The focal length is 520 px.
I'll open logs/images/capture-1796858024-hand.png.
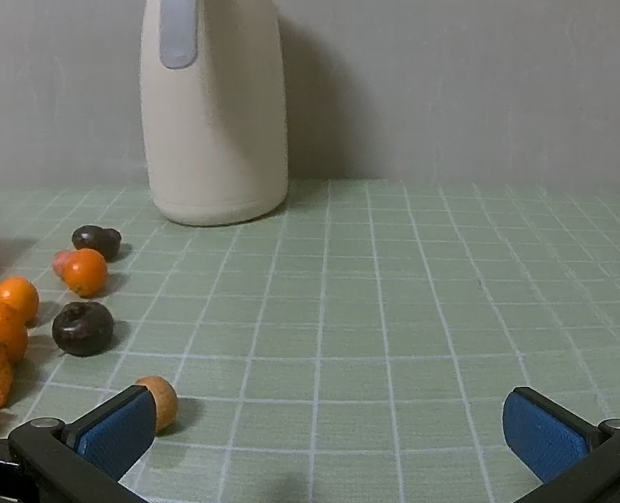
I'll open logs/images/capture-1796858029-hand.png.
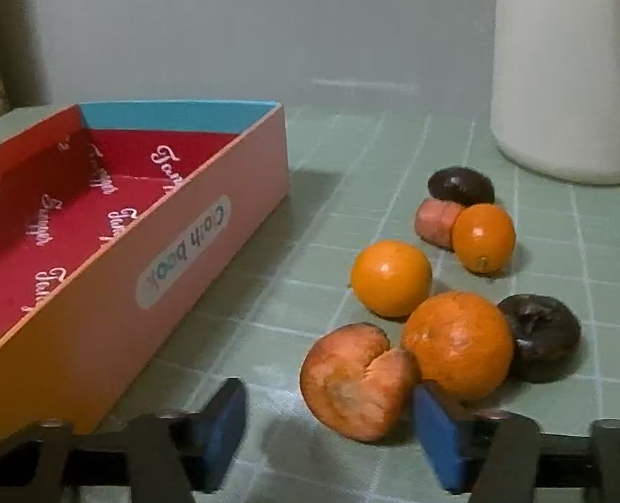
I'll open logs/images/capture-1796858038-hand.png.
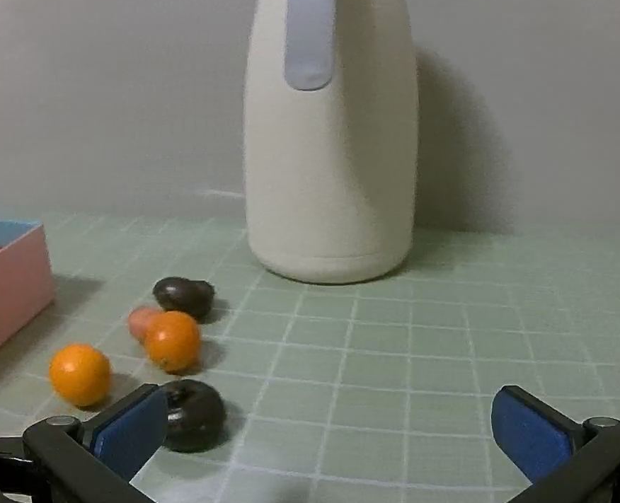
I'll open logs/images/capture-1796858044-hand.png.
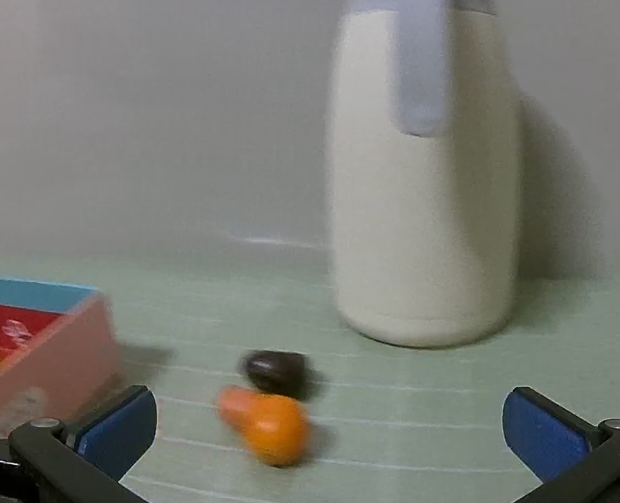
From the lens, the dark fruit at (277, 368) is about 11.0 in away.
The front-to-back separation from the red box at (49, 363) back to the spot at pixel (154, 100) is 9.9 in.
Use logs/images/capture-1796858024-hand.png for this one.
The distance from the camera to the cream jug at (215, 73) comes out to 15.5 in.
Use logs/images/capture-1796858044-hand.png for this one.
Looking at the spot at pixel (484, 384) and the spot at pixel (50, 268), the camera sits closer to the spot at pixel (484, 384).
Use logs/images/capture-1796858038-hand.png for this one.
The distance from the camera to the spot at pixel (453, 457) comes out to 8.6 in.
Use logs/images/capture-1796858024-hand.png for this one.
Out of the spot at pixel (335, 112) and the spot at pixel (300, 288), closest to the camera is the spot at pixel (300, 288).
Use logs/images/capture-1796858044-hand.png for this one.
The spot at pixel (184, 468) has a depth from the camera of 9.4 in.
